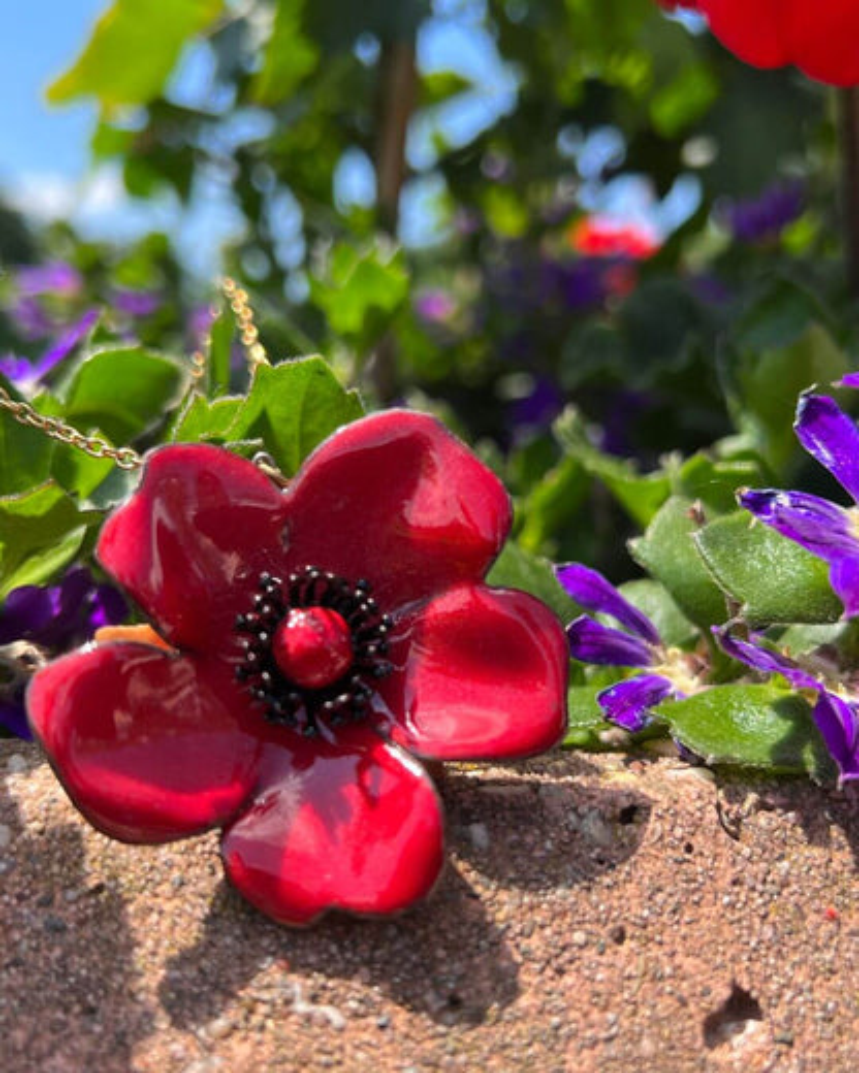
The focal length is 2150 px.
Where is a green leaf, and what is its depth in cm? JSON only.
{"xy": [750, 729], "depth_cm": 22.2}
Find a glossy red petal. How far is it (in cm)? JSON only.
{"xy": [145, 739], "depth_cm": 20.8}
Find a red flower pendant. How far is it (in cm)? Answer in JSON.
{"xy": [306, 663], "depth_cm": 20.8}
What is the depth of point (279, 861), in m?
0.20
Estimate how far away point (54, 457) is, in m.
0.25
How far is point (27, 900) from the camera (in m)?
0.21
